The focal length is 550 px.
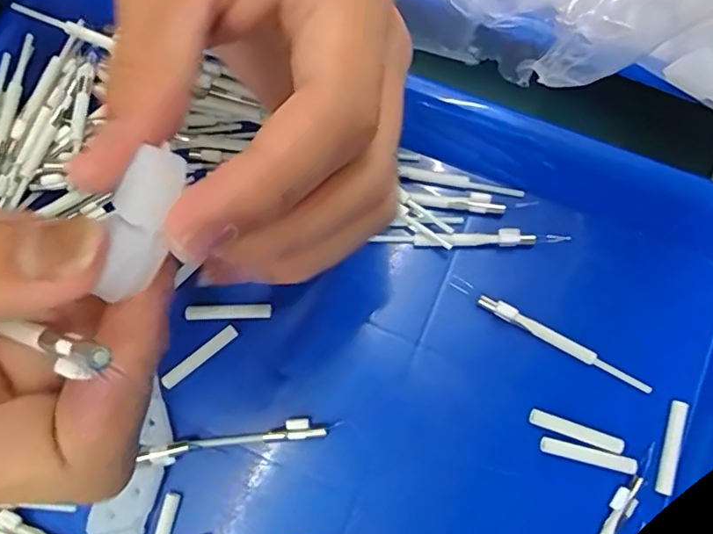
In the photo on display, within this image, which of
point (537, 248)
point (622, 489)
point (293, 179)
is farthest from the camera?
point (537, 248)

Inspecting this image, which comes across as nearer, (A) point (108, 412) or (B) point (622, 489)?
(A) point (108, 412)

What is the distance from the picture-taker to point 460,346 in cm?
21.7

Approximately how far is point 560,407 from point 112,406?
6.20 inches

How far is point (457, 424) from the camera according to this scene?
0.21 metres

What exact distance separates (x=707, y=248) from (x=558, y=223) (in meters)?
0.05

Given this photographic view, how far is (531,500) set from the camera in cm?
20.1

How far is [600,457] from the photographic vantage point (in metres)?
0.20

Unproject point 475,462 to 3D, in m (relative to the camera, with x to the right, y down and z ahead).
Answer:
(0.044, 0.073, 0.208)

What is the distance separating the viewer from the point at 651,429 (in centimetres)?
20.4

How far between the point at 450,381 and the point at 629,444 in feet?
0.22

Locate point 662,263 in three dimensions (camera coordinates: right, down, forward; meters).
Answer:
(0.118, -0.002, 0.214)

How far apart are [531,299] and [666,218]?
2.30 inches

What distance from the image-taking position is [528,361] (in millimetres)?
212

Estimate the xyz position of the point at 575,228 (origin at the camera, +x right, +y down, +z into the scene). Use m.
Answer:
(0.087, -0.015, 0.220)

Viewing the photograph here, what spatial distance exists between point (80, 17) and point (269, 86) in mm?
109

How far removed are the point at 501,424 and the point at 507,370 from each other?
0.067ft

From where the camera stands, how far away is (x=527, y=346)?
0.21 meters

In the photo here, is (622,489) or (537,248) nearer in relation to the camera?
(622,489)

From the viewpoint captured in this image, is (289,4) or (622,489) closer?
(289,4)

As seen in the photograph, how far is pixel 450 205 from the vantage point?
0.23 meters

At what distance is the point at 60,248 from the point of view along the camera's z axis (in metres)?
0.11

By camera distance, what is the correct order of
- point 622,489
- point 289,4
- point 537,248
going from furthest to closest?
point 537,248 > point 622,489 > point 289,4
